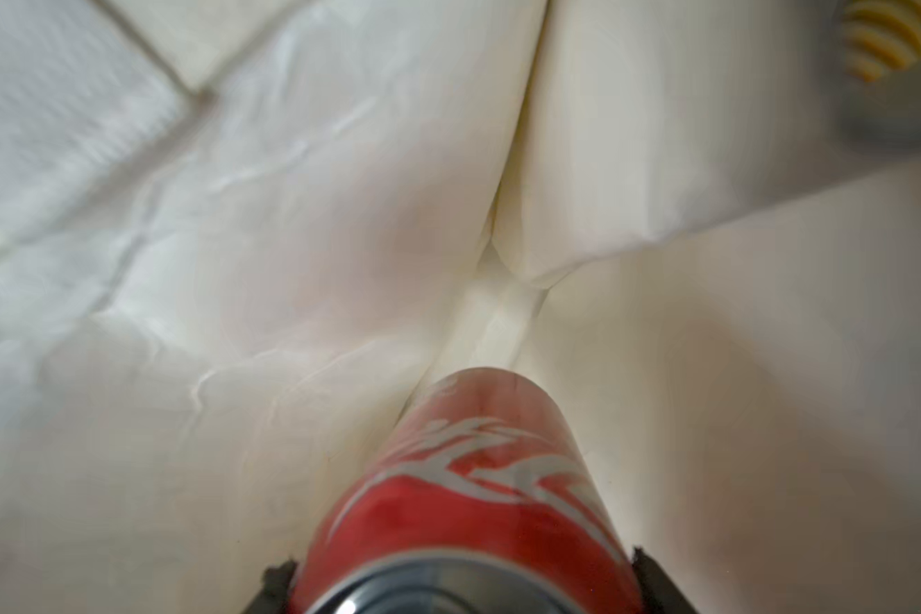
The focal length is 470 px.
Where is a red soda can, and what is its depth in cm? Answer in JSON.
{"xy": [466, 607], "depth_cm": 6.5}
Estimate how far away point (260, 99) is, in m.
0.08
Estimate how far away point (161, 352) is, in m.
0.12
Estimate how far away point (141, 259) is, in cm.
9.1
